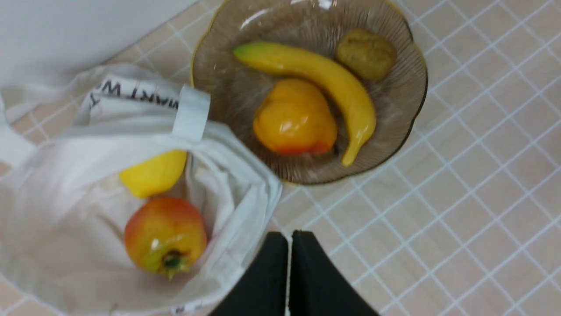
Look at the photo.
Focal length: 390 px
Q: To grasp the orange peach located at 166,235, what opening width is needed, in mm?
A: 70
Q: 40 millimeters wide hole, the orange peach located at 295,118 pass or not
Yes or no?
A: no
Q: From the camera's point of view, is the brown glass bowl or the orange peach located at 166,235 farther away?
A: brown glass bowl
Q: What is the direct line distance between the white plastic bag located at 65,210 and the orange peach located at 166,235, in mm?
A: 124
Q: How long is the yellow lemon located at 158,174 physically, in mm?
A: 58
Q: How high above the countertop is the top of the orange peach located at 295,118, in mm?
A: 74
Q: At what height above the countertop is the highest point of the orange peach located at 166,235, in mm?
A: 80
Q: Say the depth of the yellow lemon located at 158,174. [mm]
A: 378
